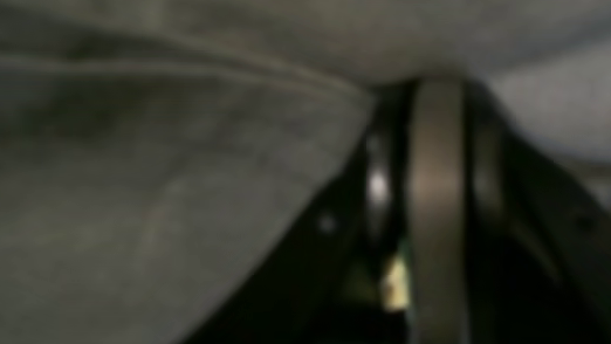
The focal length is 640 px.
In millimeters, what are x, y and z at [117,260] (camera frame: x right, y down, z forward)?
(-31, 15, 121)

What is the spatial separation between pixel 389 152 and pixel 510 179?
0.062ft

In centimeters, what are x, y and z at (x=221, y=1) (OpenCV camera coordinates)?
(-1.2, -2.7, 10.8)

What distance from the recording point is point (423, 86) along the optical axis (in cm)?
10.6

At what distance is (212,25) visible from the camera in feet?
0.360

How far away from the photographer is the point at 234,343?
0.219 feet

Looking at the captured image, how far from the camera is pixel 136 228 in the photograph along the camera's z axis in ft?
0.395

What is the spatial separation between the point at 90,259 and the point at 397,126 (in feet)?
0.194

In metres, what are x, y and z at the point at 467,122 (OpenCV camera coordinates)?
(0.026, -0.008, 0.098)

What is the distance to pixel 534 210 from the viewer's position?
0.080 metres

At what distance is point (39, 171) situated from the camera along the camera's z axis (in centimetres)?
12.0

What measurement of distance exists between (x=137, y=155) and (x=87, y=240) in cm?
1.7

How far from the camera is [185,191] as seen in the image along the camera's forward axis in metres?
0.119

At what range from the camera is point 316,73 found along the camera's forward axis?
113mm

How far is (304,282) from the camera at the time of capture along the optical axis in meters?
0.074

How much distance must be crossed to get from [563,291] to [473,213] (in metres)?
0.025

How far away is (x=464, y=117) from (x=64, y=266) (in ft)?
0.241

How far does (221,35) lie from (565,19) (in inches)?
2.29
